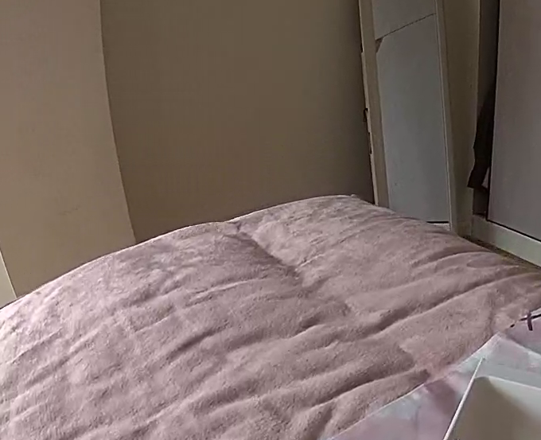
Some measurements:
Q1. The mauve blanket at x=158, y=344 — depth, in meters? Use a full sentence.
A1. The mauve blanket at x=158, y=344 has a depth from the camera of 0.56 m.

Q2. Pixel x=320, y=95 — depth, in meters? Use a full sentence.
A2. Pixel x=320, y=95 has a depth from the camera of 1.59 m.

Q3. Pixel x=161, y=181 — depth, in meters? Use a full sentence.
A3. Pixel x=161, y=181 has a depth from the camera of 1.42 m.

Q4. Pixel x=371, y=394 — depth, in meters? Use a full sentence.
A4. Pixel x=371, y=394 has a depth from the camera of 0.41 m.

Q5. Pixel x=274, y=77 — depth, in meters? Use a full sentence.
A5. Pixel x=274, y=77 has a depth from the camera of 1.51 m.

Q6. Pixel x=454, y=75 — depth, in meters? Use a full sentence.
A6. Pixel x=454, y=75 has a depth from the camera of 1.80 m.

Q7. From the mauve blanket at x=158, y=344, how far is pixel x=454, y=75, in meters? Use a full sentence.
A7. The actual distance between the mauve blanket at x=158, y=344 and pixel x=454, y=75 is close to 1.66 m.

